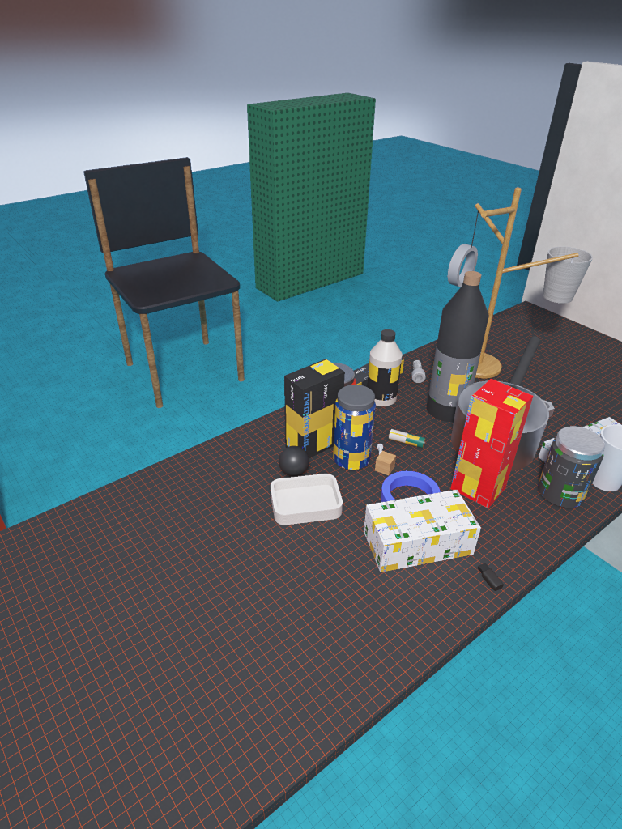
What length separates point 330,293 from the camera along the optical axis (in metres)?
3.297

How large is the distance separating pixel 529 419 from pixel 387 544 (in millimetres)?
477

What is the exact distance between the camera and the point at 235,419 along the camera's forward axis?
2.349 meters

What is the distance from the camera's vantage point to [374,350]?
1.209 metres

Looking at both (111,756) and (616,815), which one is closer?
(111,756)

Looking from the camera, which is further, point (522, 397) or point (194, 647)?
point (522, 397)

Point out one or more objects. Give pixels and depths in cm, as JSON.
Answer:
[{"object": "battery", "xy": [406, 438], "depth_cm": 114.8}, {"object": "cup", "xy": [564, 274], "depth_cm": 123.3}]

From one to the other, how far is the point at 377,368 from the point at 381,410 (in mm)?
96

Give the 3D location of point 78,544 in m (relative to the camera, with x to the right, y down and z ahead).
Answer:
(-0.379, 0.212, 0.946)

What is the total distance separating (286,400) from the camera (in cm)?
107.3

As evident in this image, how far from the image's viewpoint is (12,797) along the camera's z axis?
655mm

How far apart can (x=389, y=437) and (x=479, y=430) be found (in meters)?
0.238

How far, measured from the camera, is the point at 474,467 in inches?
39.33

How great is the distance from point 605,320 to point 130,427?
1706 millimetres

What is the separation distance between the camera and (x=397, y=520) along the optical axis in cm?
90.9

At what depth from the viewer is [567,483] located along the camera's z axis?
989 millimetres

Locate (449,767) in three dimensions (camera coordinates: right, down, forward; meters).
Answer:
(0.316, 0.808, 1.325)

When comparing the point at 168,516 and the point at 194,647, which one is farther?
the point at 168,516
